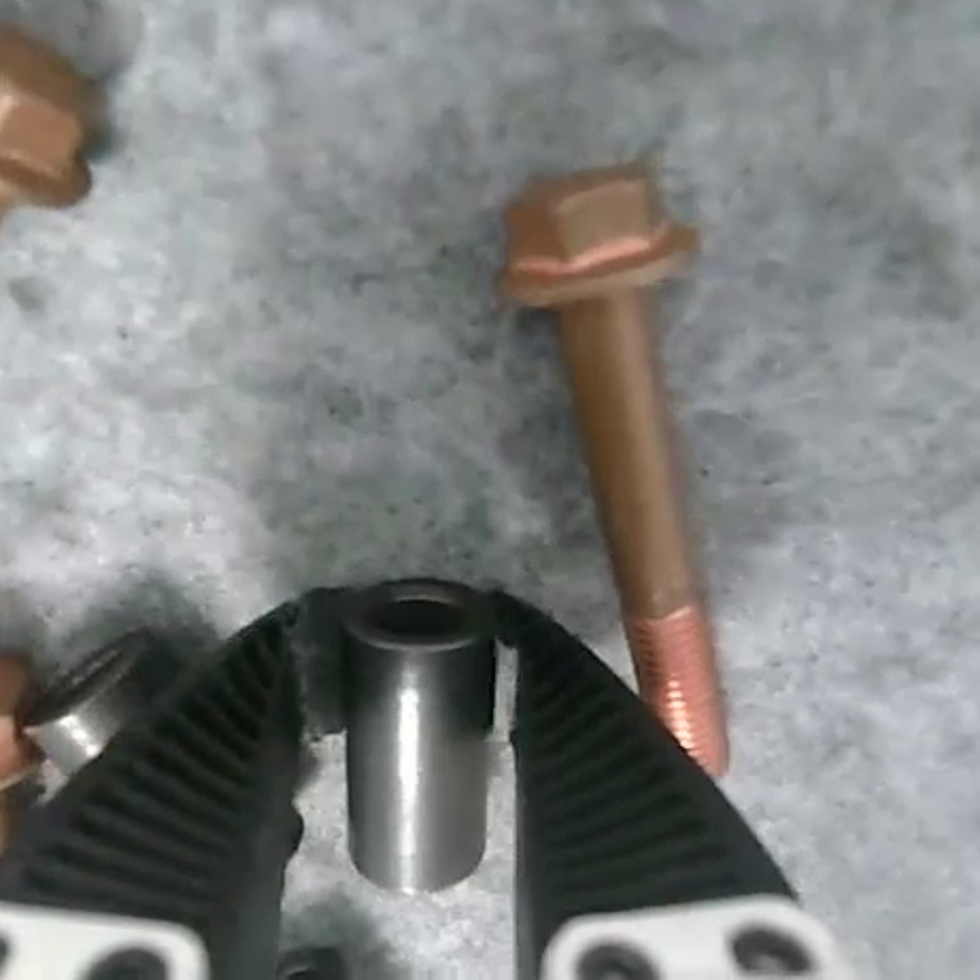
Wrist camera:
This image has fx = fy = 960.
<question>Give your best guess for how wide the black sleeve at (417,776) is.</question>
<answer>1.6 cm.</answer>
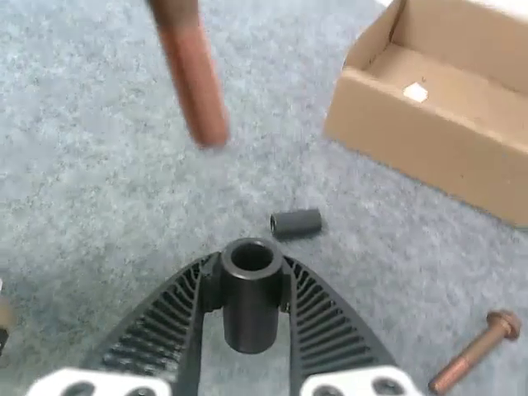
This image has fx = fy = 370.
<question>Give your best guess for how wide the loose sleeve at (295,223) is.</question>
<answer>1.9 cm.</answer>
